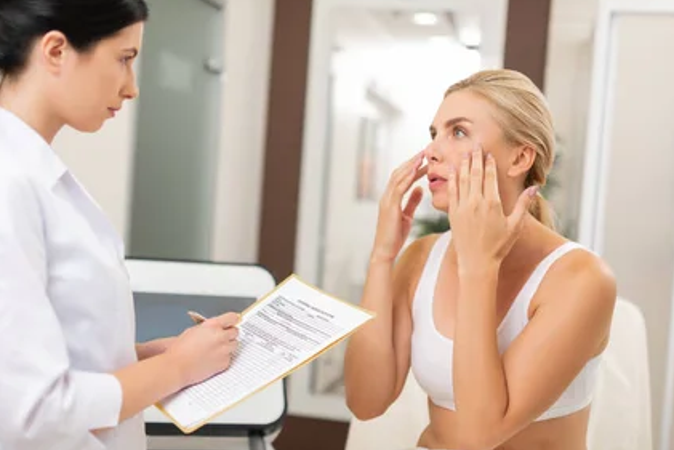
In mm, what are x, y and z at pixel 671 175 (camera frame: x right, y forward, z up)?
(1126, 2900, 166)

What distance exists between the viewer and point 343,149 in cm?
402

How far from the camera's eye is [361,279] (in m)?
4.02

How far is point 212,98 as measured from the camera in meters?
3.65

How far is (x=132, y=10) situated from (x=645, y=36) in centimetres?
227

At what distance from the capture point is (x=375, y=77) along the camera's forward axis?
13.0 ft

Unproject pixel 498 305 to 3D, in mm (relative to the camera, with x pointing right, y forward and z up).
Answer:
(281, 1489, -140)

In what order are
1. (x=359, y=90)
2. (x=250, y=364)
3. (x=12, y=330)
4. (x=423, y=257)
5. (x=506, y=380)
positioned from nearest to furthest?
(x=12, y=330), (x=250, y=364), (x=506, y=380), (x=423, y=257), (x=359, y=90)

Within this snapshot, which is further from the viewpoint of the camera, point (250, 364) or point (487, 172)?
point (487, 172)

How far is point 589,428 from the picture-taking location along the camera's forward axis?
196cm

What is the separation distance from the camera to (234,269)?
2.13 metres

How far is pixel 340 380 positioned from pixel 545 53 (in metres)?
1.73

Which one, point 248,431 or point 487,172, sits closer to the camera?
point 487,172

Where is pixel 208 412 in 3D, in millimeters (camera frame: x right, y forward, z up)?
(-160, 1061, -234)

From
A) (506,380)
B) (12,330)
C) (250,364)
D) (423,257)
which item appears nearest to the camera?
(12,330)

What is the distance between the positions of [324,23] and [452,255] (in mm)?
2613

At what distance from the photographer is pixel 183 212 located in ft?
11.4

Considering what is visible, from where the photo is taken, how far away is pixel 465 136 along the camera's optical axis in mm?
1501

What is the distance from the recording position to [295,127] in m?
4.10

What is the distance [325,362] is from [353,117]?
1.15 metres

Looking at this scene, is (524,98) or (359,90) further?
(359,90)

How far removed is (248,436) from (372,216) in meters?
2.20

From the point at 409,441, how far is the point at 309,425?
83.1 inches
